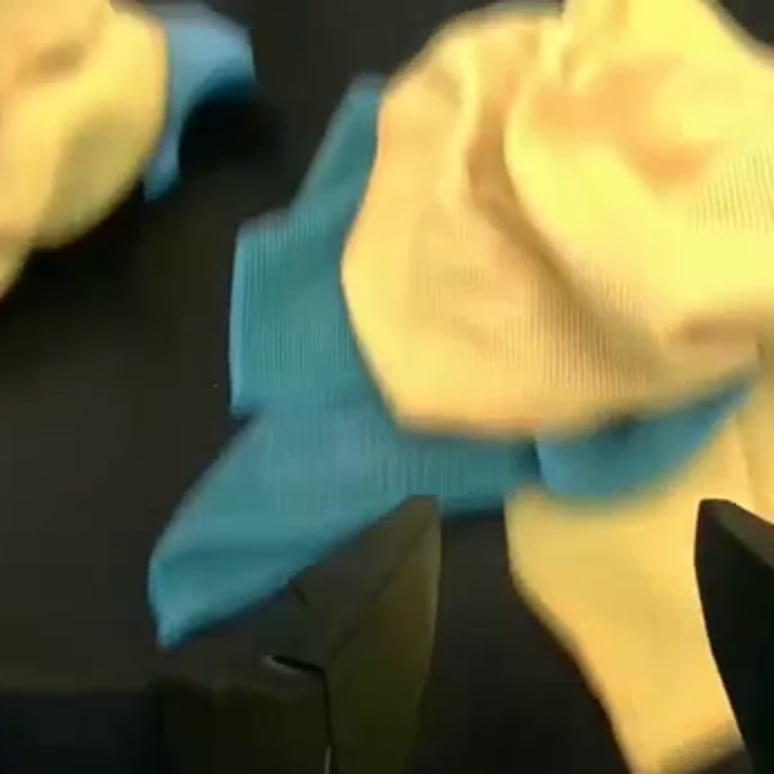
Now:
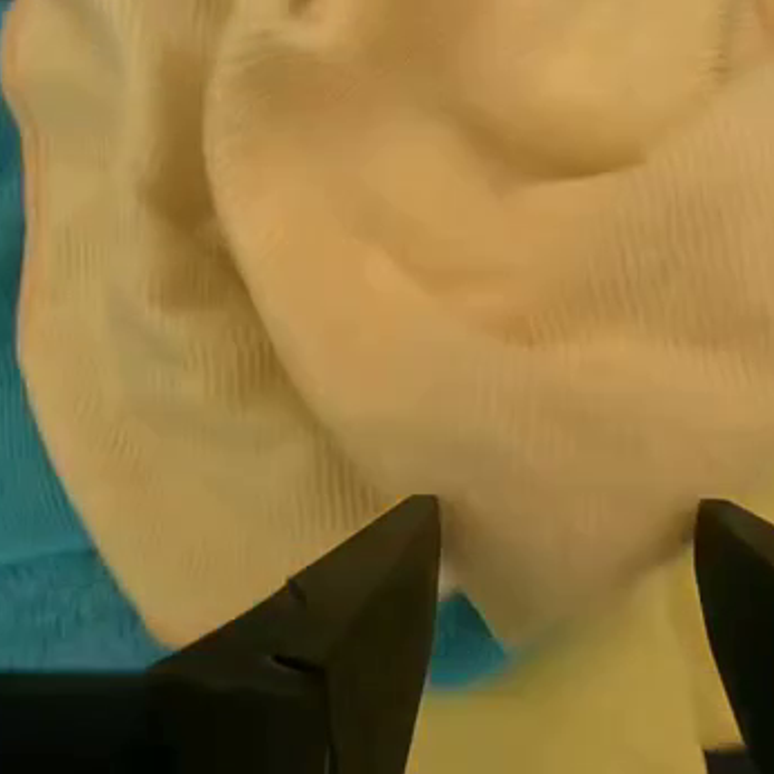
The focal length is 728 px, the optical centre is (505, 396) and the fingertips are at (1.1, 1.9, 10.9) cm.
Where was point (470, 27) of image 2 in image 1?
[647, 99]
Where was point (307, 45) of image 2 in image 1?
[568, 92]
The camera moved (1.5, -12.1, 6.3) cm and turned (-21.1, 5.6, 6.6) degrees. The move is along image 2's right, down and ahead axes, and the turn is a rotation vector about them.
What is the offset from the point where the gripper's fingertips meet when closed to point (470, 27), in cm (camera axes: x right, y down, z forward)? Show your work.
In image 1: (647, 99)
Lens distortion: small
Without the rotation = (647, 99) rotated by (21.1, -5.6, -6.6) degrees = (540, -297)
Parallax in y = -297 - 27 = -324 px
Pixels from centre = -297 - 396 = -693 px
Depth = (focal length · move down - pixels from centre · move ahead) / parallax = (728 · (-12.1) - (-693) · 6.3) / (-324) = (-8808.8 - (-4365.9)) / (-324) = -4442.9 / (-324) = 13.7 cm
Right of the camera = (x - centre x) · depth / focal length = (470 - 505) · 13.7 / 728 = -0.7 cm
Down from the camera = (y - centre y) · depth / focal length = (27 - 396) · 13.7 / 728 = -6.9 cm
Offset = (right, down, depth) - fingertips = (-0.7, -6.9, 13.7) - (1.1, 1.9, 10.9) = (-1.8, -8.8, 2.8) cm
If I closed now, would that point be between the fingertips? no
